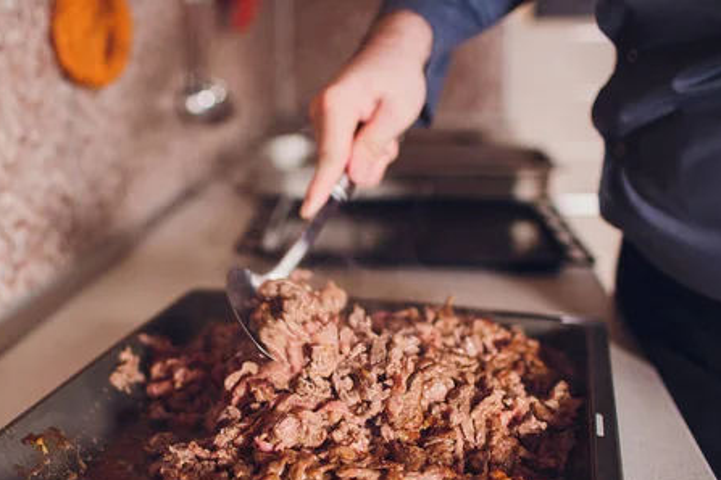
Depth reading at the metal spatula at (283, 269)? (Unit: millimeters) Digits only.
985
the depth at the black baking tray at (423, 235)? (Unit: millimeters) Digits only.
1304
